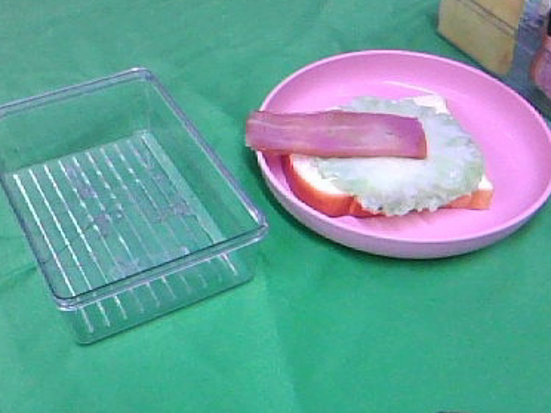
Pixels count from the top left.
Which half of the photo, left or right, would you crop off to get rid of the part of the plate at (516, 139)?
right
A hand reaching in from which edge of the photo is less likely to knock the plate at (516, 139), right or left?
left
